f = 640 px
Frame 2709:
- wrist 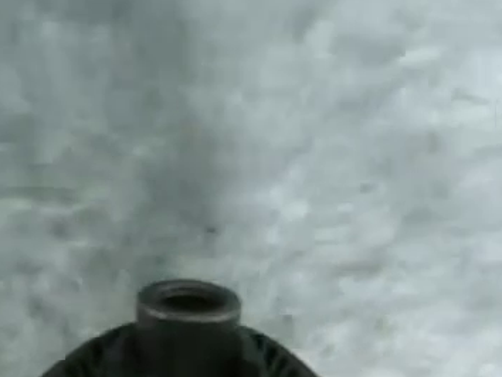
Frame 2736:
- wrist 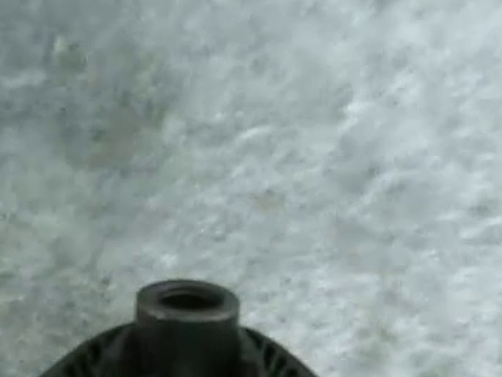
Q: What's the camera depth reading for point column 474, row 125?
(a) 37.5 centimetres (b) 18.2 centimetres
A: b
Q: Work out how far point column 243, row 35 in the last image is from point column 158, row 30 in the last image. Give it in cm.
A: 2.4 centimetres.
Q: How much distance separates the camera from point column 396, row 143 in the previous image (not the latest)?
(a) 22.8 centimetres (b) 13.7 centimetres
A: b
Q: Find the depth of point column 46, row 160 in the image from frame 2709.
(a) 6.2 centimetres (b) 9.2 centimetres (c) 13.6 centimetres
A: c
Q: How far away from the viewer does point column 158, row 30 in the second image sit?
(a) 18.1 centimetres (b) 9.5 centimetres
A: a
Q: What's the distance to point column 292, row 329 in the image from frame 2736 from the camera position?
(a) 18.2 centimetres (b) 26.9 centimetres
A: a
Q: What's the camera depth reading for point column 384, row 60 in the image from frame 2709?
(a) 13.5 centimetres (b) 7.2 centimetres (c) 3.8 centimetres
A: a
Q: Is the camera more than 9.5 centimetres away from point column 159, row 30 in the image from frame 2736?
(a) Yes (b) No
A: a
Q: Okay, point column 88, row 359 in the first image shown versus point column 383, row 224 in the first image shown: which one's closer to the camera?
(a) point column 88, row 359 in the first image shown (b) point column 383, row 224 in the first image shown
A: a
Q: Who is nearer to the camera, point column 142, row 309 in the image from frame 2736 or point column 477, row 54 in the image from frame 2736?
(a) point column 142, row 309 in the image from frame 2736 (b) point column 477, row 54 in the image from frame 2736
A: a
